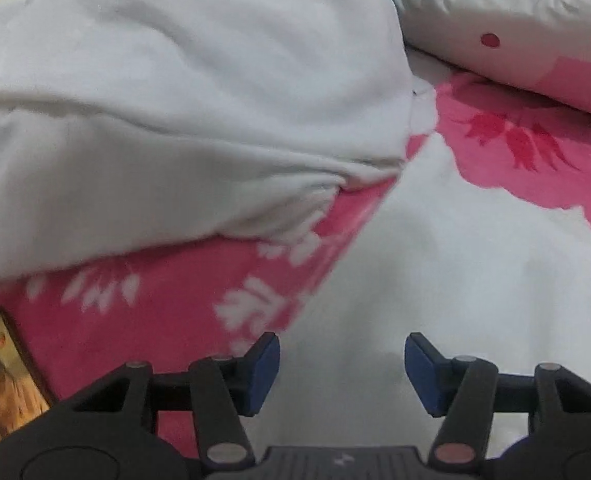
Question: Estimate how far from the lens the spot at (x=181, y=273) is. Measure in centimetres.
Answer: 21 cm

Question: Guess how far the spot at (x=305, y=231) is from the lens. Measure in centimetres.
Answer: 23 cm

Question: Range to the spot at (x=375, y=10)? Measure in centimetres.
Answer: 26 cm

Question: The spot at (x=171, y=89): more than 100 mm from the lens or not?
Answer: yes

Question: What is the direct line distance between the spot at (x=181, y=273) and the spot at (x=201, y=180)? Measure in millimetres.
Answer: 52 mm

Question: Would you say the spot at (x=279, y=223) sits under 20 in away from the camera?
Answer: yes

